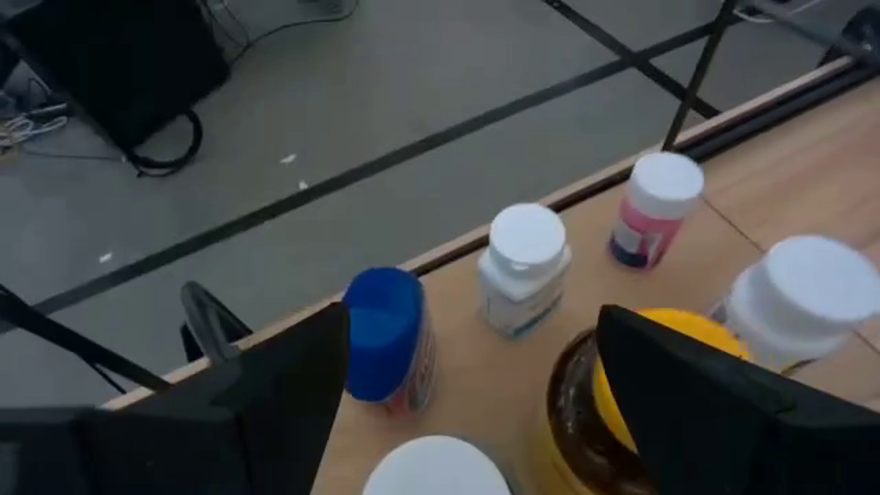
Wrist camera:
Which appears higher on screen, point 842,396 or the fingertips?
the fingertips

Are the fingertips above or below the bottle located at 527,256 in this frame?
below

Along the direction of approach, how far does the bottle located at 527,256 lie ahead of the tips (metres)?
0.111

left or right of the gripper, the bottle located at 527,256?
right

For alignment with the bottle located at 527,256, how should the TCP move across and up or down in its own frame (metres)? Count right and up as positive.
(0.031, -0.022)

